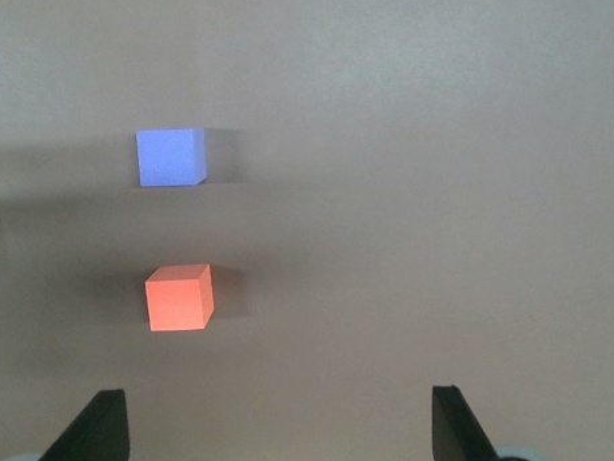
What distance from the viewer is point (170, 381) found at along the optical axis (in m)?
0.680

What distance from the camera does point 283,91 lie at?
588mm

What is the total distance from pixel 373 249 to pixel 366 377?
17.1 cm

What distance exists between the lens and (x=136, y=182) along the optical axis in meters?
0.618

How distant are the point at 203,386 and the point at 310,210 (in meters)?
0.272

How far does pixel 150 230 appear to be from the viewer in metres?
0.632

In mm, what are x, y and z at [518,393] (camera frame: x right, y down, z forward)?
(274, 210, 670)

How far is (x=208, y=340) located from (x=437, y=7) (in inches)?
19.01

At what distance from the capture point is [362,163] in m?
0.605

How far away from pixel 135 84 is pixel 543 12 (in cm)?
46.9

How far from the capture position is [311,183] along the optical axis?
0.613m

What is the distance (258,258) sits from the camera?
2.088 ft

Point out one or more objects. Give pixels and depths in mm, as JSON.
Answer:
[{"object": "purple block", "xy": [171, 157], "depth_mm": 551}, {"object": "orange block", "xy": [180, 295], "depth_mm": 587}]

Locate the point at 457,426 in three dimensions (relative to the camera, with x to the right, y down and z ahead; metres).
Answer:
(0.038, 0.049, 0.131)

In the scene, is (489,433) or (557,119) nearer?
(557,119)

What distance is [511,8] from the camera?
1.832 feet

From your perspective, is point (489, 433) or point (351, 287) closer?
point (351, 287)

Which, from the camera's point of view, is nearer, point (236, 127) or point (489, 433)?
point (236, 127)
